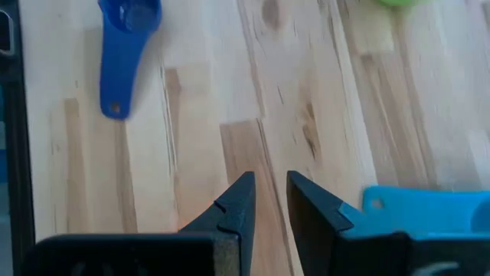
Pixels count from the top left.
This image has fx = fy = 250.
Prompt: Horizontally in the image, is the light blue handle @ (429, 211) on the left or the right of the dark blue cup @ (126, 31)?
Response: right

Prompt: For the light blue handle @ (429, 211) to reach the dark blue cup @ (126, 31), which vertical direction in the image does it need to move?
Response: up

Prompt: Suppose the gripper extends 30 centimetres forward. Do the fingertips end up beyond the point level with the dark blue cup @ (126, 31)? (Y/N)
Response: Y

